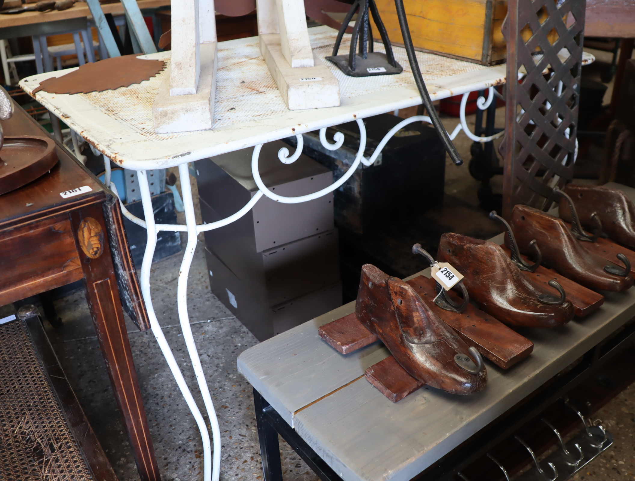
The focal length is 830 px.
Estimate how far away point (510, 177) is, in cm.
169.1
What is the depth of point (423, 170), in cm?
208.8
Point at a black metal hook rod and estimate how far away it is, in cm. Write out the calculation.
Location: (516, 248)
Opposite edges: (491, 211), (535, 270)
Size in pixels = √((535 - 491)² + (270 - 211)²) = 74 px
Real size ≈ 13.2 cm
Depth = focal length × real size / size in pixels = 830 × 13.2 / 74 = 148.1 cm
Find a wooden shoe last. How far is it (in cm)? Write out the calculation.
Location: (500, 283)
Opposite edges: (440, 239), (557, 325)
Size in pixels = √((557 - 440)² + (325 - 239)²) = 145 px
Real size ≈ 23.8 cm
Depth = focal length × real size / size in pixels = 830 × 23.8 / 145 = 136.2 cm
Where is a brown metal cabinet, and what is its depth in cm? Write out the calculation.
Location: (269, 240)
Opposite edges: (246, 148), (292, 325)
Size in pixels = √((292 - 246)² + (325 - 148)²) = 183 px
Real size ≈ 42.1 cm
Depth = focal length × real size / size in pixels = 830 × 42.1 / 183 = 190.9 cm
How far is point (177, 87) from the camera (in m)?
1.34
